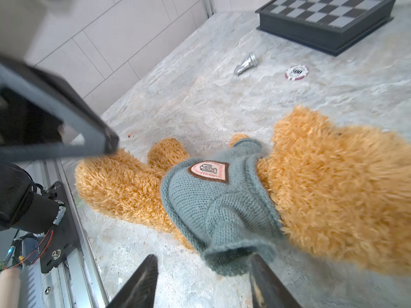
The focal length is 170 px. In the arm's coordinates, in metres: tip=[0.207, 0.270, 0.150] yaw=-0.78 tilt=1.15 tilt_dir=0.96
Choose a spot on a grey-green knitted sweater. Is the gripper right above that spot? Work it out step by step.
Grey-green knitted sweater: at (218, 197)
Where the gripper would land: (215, 274)
Gap right in the picture: about 0.010 m
Gap up in the picture: about 0.045 m
Picture right, in the arm's axes = (cos(yaw), sin(yaw)) = (cos(-0.78), sin(-0.78)) = (0.711, -0.703)
Picture up, in the arm's axes = (-sin(yaw), cos(yaw)) = (0.703, 0.711)
Move = gap right * picture right + gap up * picture up = 0.010 * (0.711, -0.703) + 0.045 * (0.703, 0.711) = (0.039, 0.025) m
Target = tip + move = (0.207, 0.270) + (0.039, 0.025) = (0.246, 0.295) m
Length of the move = sqrt(0.039^2 + 0.025^2) = 0.046 m
Lined up (within 0.02 m)? 0.046 >= 0.02, so no
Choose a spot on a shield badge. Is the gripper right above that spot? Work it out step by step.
Shield badge: at (209, 171)
Where the gripper would land: (215, 274)
Gap right in the picture: about 0.003 m
Gap up in the picture: about 0.072 m
Picture right, in the arm's axes = (cos(yaw), sin(yaw)) = (cos(-0.78), sin(-0.78)) = (0.711, -0.703)
Picture up, in the arm's axes = (-sin(yaw), cos(yaw)) = (0.703, 0.711)
Move = gap right * picture right + gap up * picture up = 0.003 * (0.711, -0.703) + 0.072 * (0.703, 0.711) = (0.053, 0.049) m
Target = tip + move = (0.207, 0.270) + (0.053, 0.049) = (0.260, 0.319) m
Length of the move = sqrt(0.053^2 + 0.049^2) = 0.072 m
Lined up (within 0.02 m)? 0.072 >= 0.02, so no
